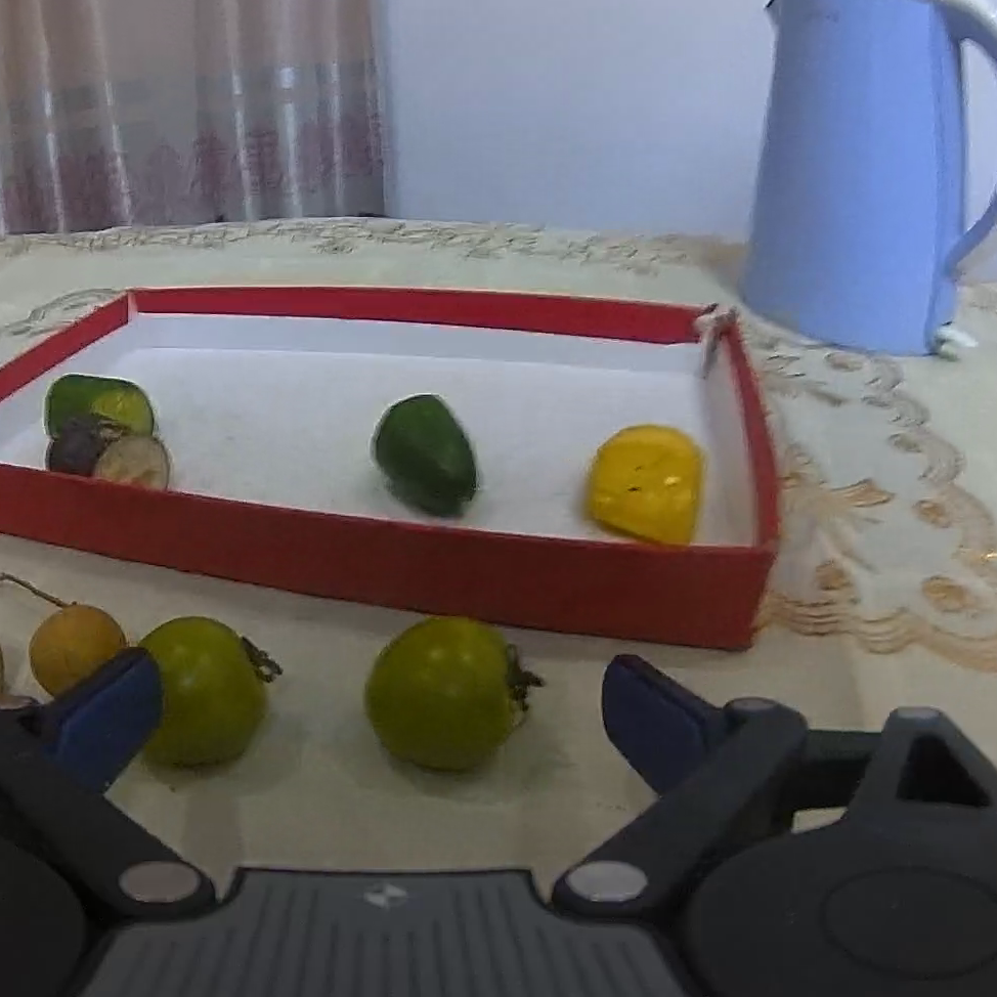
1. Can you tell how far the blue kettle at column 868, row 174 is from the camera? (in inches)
13.7 inches
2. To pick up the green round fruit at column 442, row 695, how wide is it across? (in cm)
3.4 centimeters
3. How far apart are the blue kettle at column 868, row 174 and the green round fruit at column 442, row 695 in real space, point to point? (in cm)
39.6 centimeters
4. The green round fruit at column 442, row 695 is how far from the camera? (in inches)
6.2 inches
